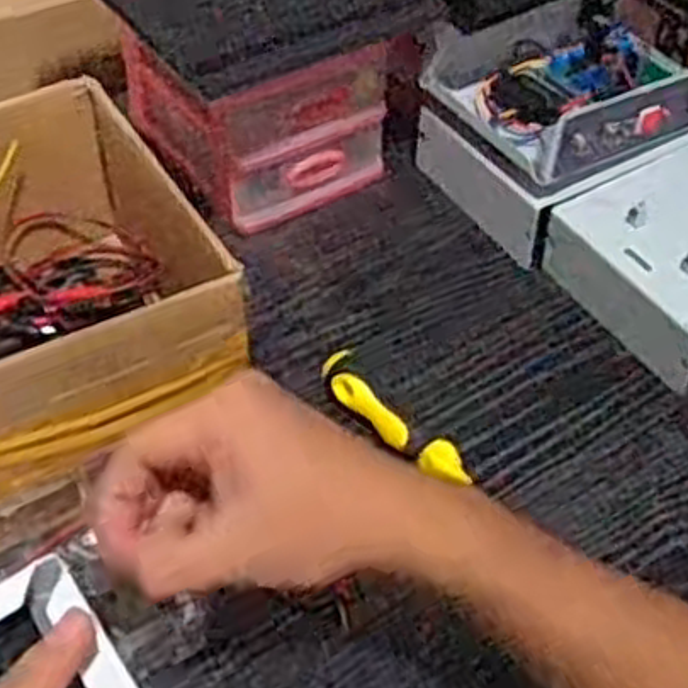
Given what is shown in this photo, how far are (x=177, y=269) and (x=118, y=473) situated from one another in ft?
0.819

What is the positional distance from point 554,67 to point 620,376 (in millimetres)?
247

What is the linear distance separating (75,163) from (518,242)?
0.303 m

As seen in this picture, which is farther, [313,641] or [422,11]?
[422,11]

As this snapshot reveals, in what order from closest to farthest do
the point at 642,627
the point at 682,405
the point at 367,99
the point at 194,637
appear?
the point at 642,627 → the point at 194,637 → the point at 682,405 → the point at 367,99

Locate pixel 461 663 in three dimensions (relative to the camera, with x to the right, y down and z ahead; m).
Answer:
(0.059, 0.154, 0.559)

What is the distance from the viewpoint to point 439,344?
2.515 feet

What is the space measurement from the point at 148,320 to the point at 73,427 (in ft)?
0.214

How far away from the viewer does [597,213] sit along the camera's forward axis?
712mm

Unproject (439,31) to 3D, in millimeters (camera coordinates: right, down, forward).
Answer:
(67, -225, 759)

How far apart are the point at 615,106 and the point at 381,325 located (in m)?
0.225

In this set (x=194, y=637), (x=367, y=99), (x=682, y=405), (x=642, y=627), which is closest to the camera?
(x=642, y=627)

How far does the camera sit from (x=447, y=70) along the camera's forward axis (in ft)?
2.514

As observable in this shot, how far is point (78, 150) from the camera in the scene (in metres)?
0.702

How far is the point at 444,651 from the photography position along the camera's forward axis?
0.564m

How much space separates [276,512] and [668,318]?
0.322 meters

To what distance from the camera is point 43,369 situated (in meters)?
0.563

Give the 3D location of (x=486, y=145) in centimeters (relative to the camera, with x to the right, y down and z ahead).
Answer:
(10.1, -14.1, 75.6)

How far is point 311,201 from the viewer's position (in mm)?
794

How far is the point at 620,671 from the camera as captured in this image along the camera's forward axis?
463 mm

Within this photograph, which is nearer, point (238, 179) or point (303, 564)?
point (303, 564)

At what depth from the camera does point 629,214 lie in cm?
70.8

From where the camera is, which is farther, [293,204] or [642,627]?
[293,204]
